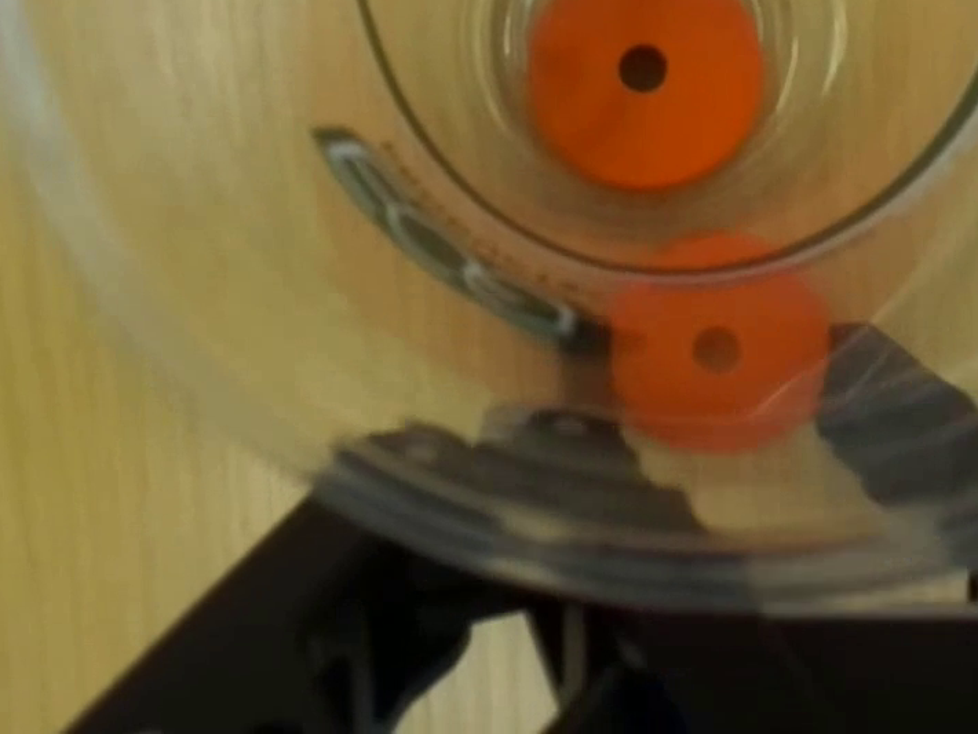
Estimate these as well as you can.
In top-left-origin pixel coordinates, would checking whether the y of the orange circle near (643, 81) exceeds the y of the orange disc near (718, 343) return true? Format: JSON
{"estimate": "no"}
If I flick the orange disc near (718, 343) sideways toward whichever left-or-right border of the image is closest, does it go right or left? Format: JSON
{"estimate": "right"}
